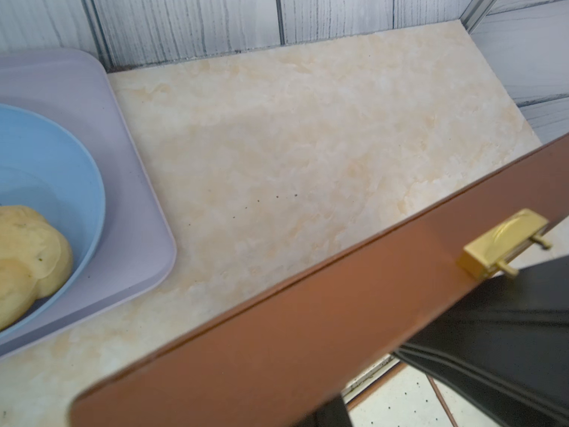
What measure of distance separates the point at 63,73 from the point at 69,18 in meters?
0.049

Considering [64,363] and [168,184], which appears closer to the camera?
[64,363]

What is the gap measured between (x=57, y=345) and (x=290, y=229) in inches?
8.74

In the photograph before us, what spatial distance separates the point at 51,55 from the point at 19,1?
1.58 inches

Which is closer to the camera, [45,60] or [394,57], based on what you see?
[45,60]

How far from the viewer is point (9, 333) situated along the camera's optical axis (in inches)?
7.59

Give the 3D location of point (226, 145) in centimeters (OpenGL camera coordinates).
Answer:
(-6.6, 7.4, -30.7)

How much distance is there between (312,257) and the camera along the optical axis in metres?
0.281

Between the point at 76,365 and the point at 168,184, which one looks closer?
the point at 76,365

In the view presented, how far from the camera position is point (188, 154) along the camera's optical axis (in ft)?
0.965

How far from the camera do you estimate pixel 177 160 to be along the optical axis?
0.949ft

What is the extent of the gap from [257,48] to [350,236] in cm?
28.8

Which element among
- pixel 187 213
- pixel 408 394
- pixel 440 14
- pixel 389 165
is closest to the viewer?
pixel 408 394

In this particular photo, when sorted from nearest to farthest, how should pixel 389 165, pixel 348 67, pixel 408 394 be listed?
1. pixel 408 394
2. pixel 389 165
3. pixel 348 67

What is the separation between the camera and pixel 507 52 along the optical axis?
1.518 ft

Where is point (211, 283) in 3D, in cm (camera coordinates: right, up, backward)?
(-7.1, -6.6, -25.3)

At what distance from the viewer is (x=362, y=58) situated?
403 mm

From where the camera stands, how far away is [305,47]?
0.386 m

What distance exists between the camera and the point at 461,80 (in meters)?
0.439

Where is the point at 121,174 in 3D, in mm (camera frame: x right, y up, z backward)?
(-162, 35, -270)

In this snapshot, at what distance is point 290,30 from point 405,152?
9.22 inches

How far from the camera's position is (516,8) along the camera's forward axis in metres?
0.432

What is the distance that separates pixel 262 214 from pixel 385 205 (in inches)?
6.36
